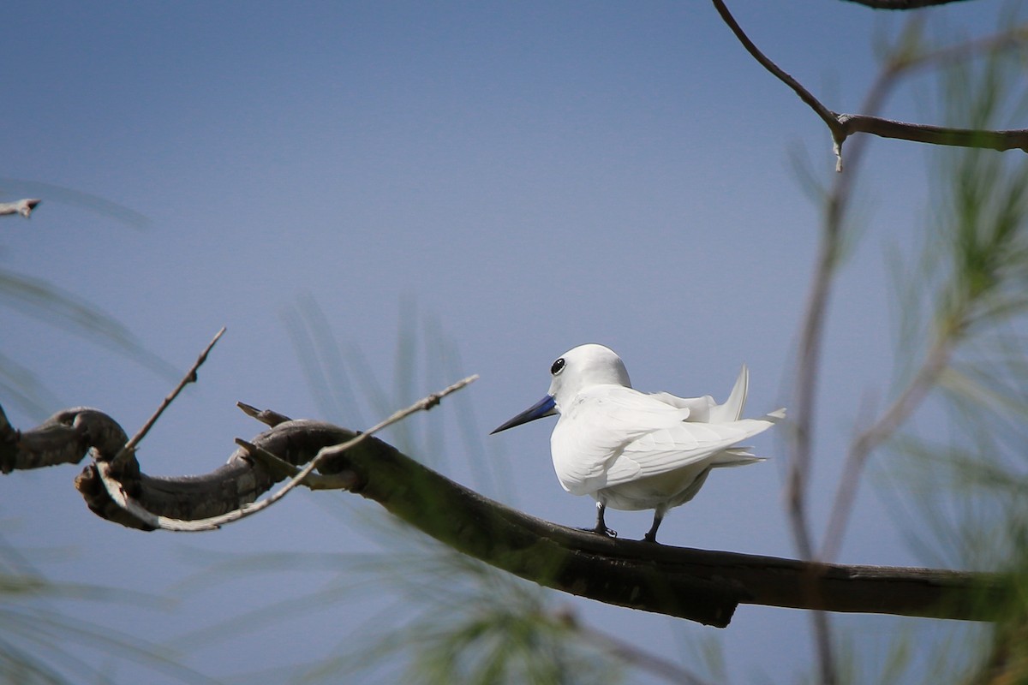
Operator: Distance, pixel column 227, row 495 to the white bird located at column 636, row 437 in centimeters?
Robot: 38.6 cm
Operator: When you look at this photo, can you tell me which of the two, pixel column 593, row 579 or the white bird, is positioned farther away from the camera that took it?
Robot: The white bird
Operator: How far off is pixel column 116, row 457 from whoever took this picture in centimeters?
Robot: 72.5 cm
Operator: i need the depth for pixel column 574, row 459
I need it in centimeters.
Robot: 112.3 cm
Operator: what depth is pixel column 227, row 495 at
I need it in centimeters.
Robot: 78.1 cm
